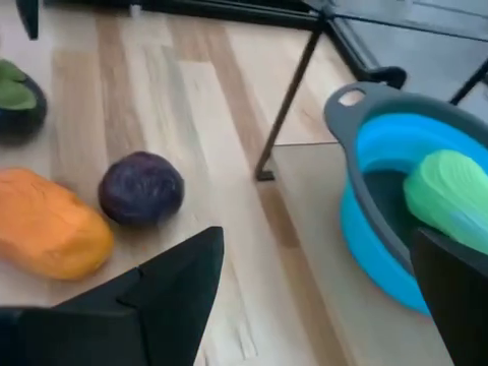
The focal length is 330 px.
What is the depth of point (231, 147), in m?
0.356
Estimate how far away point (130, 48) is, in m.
0.396
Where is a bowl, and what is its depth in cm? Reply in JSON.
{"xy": [368, 219], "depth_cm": 19.5}
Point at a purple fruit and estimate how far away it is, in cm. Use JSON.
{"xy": [141, 188], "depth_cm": 24.3}
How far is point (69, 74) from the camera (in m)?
0.343
